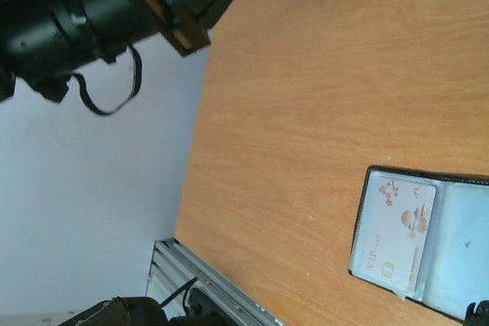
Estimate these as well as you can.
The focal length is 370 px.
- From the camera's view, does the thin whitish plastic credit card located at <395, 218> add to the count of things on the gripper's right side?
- Yes.
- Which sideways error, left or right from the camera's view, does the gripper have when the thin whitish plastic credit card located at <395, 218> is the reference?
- Left.
